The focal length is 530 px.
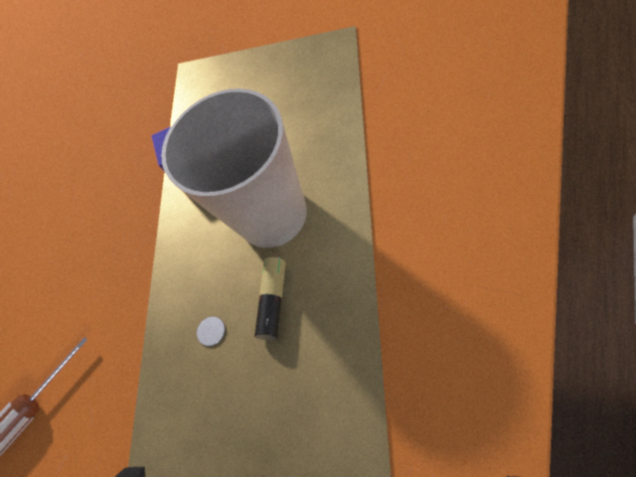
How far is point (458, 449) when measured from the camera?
359 mm

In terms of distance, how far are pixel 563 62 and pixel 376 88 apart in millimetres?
168

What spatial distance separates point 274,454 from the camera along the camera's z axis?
384mm

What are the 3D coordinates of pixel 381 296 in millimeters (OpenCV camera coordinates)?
(50, 46, 419)

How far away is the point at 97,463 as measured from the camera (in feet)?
1.366

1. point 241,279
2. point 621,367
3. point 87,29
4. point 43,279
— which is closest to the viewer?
point 241,279

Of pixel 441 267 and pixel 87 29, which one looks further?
pixel 87 29

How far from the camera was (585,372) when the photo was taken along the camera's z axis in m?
1.157

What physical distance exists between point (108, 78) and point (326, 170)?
309 millimetres

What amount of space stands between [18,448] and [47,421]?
30 millimetres

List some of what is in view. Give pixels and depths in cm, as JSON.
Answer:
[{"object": "cup", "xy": [231, 156], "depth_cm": 44.4}, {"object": "screwdriver", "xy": [25, 408], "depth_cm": 43.2}, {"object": "coin", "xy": [211, 331], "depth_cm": 43.7}, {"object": "battery", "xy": [270, 299], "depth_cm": 41.9}]

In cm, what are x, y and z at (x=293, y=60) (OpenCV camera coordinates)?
(-2.5, -18.5, 55.1)

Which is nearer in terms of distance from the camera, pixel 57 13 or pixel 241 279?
pixel 241 279

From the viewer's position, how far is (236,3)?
2.022ft

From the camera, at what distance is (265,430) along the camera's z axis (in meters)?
0.393

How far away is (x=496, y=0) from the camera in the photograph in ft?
1.713

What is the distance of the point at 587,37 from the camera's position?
1.533m

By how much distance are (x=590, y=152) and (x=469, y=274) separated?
3.810 ft
